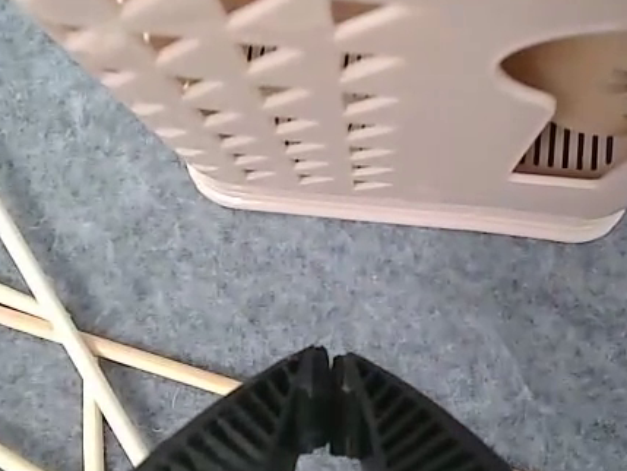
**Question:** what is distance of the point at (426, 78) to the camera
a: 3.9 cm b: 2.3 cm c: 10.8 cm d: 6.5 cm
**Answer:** c: 10.8 cm

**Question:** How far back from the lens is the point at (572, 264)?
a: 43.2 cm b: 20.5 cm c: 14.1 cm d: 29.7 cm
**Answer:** b: 20.5 cm

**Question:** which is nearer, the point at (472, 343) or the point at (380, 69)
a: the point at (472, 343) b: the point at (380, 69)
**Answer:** b: the point at (380, 69)

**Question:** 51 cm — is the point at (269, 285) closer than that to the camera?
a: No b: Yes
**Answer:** b: Yes

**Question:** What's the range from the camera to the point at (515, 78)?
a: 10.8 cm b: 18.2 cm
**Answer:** a: 10.8 cm

